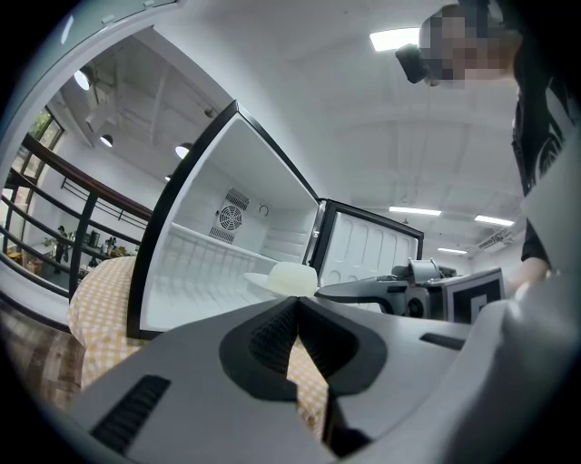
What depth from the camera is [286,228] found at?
0.519m

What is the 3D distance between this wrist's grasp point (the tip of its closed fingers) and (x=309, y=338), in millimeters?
36

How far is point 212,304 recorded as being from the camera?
1.014 ft

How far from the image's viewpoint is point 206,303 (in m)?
0.303

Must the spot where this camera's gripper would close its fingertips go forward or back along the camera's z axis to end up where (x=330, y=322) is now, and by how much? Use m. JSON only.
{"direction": "back", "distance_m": 0.040}

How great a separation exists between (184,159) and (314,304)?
0.251 m

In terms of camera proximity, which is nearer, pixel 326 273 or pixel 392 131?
pixel 326 273

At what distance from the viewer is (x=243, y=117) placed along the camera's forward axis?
0.221m

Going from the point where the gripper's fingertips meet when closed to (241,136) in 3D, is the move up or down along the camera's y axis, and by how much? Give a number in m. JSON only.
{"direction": "up", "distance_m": 0.265}

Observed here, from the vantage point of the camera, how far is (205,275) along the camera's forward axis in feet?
1.279

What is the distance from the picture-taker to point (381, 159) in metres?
2.523

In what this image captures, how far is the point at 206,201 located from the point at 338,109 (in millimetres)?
2831

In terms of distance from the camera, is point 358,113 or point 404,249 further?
point 358,113

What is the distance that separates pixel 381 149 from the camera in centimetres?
230.7

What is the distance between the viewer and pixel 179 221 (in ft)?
1.038

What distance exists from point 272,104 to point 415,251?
2024 millimetres

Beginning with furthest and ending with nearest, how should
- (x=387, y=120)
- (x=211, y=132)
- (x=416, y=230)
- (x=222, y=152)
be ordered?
(x=387, y=120) → (x=416, y=230) → (x=222, y=152) → (x=211, y=132)

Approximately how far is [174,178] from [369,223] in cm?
53.2

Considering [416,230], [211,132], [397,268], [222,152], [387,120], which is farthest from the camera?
[387,120]

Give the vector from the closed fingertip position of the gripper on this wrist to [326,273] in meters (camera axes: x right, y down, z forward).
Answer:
(0.097, 0.076, 0.299)

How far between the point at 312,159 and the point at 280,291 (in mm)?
2419

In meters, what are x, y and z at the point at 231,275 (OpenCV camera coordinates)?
(-0.223, 0.164, 0.469)

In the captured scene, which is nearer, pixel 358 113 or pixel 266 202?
pixel 266 202

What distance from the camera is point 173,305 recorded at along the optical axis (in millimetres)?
218

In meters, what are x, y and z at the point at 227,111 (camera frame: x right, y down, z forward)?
(-0.121, -0.225, 0.194)

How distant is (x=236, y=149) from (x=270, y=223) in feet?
1.078

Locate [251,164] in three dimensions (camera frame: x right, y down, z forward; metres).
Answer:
(-0.115, -0.188, 0.351)
